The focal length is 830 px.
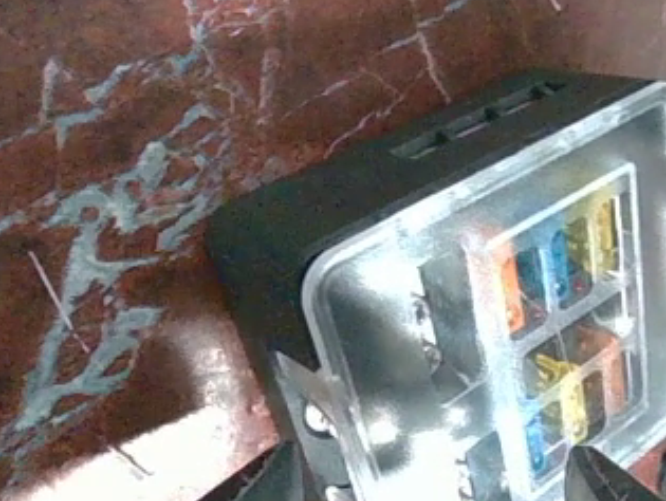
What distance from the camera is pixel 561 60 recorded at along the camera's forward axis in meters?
0.187

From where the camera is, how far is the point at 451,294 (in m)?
0.140

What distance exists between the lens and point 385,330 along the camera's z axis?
0.132 metres

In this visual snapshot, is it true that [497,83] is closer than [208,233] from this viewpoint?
No

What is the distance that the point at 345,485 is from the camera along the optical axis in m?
0.142

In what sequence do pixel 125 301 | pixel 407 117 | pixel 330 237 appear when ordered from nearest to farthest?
1. pixel 330 237
2. pixel 125 301
3. pixel 407 117

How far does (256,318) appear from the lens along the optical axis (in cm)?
14.5

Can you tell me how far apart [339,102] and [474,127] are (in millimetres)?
26

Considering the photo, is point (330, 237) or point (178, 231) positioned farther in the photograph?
point (178, 231)

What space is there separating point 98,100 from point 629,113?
0.302 ft

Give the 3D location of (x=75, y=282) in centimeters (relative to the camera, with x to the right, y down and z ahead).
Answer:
(-4.2, 0.6, 14.2)

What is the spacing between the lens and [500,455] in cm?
15.3

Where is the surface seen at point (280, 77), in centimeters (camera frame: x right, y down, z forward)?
(-0.9, -3.0, 15.3)

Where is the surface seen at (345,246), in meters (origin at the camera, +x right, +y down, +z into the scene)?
(0.002, 0.000, 0.125)

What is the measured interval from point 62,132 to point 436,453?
0.263ft

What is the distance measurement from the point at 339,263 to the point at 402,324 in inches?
0.67

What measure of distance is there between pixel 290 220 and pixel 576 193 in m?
0.054

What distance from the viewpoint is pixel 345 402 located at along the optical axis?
13.0cm

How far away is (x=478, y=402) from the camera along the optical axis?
14.8cm

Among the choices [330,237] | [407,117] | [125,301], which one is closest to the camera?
[330,237]

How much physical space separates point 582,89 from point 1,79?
0.101 metres

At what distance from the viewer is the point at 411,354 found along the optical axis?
0.445 feet

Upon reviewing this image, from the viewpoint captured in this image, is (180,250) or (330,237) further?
(180,250)
